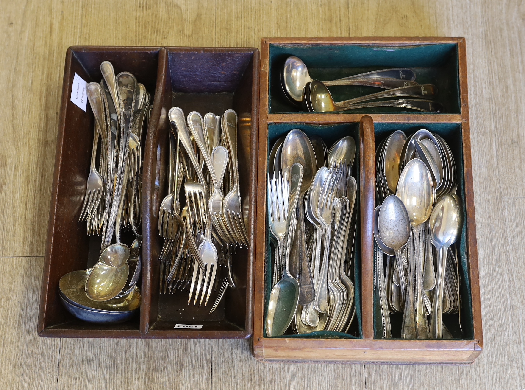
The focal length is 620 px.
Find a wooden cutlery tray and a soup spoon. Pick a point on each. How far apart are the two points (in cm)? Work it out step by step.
Wooden cutlery tray: at (368, 134), depth ≈ 70.1 cm
Soup spoon: at (418, 215), depth ≈ 72.4 cm
Offset in the image plane ≈ 11.1 cm
Depth offset = 72.4 − 70.1 = 2.3 cm
Distance = √(offset in the image plane² + depth offset²) = √(11.1² + 2.3²) = 11.3 cm
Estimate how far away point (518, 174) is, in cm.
79.9
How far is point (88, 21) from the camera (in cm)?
85.3
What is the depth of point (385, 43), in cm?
76.6
